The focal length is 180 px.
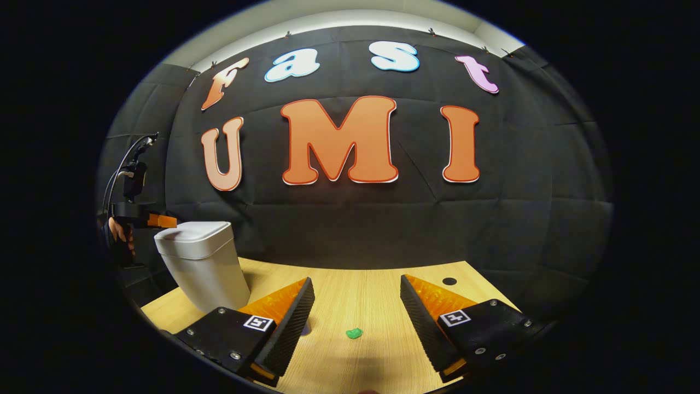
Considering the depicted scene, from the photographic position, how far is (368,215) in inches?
22.84

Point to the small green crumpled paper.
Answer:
[354, 332]

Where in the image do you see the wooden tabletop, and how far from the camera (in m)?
[350,284], 0.550 m

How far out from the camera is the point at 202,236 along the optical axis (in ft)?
0.95

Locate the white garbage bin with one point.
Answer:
(205, 262)

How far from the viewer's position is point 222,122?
0.54 meters

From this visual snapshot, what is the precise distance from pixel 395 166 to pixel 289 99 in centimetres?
46.5

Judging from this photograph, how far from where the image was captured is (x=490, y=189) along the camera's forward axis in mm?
507

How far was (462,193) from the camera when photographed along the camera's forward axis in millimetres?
526

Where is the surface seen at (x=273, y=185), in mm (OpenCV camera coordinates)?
(-277, -66, 585)

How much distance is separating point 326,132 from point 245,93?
45.7 cm

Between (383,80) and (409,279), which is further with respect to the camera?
(383,80)

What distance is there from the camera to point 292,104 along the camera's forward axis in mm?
502

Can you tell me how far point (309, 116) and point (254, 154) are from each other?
262 millimetres

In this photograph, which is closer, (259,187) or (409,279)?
(409,279)

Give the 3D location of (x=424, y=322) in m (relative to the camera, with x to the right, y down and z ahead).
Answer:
(0.044, 0.081, 0.074)

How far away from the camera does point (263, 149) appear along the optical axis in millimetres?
555

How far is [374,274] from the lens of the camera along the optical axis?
606 mm

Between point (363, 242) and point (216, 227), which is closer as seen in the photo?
point (216, 227)

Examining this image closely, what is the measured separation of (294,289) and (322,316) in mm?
389
